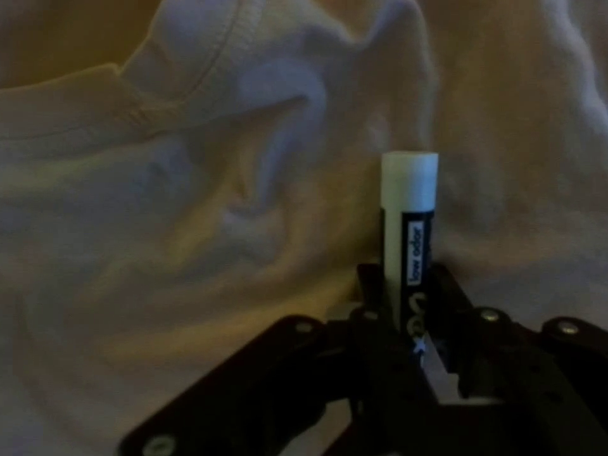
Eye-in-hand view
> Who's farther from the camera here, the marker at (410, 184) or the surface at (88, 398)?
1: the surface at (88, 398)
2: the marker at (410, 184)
1
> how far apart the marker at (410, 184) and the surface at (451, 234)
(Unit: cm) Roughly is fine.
3 centimeters
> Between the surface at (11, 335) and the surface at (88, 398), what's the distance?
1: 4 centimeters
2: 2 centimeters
1
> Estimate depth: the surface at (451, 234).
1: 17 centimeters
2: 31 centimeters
1
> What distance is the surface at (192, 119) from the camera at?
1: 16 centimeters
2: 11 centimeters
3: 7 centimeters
1
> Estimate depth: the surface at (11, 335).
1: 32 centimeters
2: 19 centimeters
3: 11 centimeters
2
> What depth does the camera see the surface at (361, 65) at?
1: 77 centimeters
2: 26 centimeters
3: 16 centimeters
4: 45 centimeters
3
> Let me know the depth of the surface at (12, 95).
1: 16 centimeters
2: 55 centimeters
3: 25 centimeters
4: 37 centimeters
1
